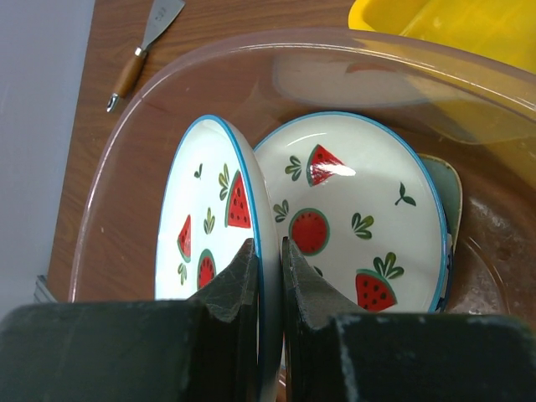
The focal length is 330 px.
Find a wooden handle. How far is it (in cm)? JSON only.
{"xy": [131, 71], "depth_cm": 54.8}
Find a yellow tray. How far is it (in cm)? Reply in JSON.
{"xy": [496, 29], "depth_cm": 24.9}
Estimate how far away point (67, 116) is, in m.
0.731
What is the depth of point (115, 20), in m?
0.627
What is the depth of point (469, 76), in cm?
12.2
